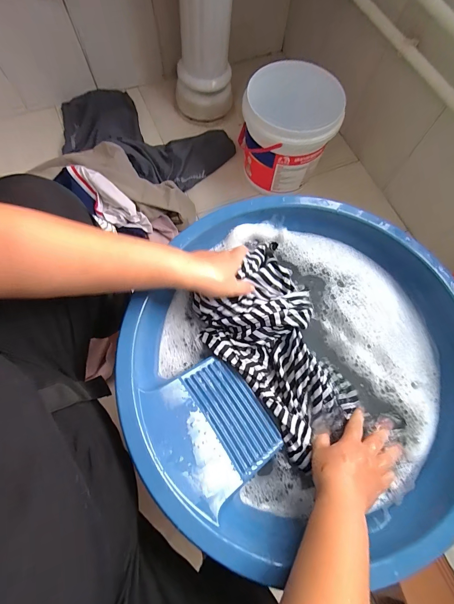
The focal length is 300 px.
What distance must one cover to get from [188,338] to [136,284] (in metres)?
0.136

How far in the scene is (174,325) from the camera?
45.9 centimetres

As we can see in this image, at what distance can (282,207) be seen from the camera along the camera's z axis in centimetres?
47.9

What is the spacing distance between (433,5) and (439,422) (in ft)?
2.786

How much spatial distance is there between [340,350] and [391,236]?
191 millimetres

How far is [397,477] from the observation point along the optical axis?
406 mm

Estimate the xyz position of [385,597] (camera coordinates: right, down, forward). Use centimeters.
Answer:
(34.9, 65.0, 66.6)

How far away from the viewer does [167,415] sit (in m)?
0.376

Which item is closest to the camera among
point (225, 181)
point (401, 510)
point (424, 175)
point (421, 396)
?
point (401, 510)

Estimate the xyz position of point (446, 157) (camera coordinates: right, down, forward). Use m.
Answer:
(0.560, -0.370, 0.775)

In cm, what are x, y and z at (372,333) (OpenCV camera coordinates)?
(22.2, 4.9, 46.6)

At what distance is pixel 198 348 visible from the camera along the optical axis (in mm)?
450

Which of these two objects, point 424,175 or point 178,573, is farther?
point 424,175

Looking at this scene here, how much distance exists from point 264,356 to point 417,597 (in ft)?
2.125

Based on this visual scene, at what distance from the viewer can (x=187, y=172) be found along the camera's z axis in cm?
96.7

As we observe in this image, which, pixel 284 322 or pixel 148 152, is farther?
pixel 148 152

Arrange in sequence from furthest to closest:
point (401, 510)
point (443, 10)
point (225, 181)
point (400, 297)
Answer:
point (225, 181), point (443, 10), point (400, 297), point (401, 510)

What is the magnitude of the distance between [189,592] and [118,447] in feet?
0.611

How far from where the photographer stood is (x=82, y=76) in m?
1.095

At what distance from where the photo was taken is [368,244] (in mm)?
494

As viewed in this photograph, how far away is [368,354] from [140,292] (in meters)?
0.345

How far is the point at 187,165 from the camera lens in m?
0.994

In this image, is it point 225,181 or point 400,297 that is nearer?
point 400,297
